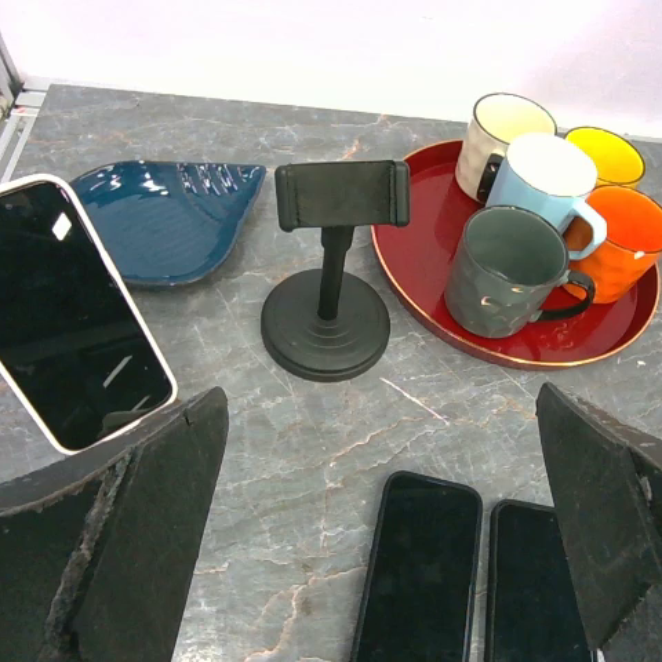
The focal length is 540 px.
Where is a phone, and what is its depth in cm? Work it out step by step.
Pixel: (415, 610)
Edge pixels: (369, 565), (474, 576)
Size in pixels = √((474 - 369)² + (576 - 565)²) = 106 px
Physical size ≈ 7.4 cm
Distance = focal length × physical size / size in pixels = 540 × 7.4 / 106 = 37.7 cm
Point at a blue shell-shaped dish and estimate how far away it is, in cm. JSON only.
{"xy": [167, 219], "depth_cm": 50.0}
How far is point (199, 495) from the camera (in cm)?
12.6
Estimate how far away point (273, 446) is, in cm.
41.4
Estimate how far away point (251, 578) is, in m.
0.36
